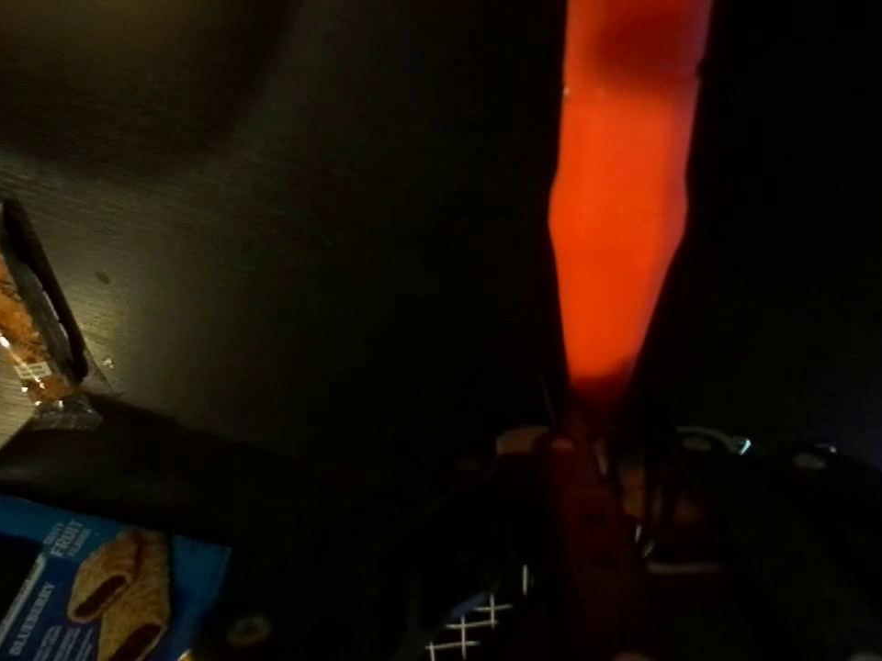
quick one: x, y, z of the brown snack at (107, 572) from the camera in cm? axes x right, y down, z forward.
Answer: (-27.1, 17.6, 49.9)
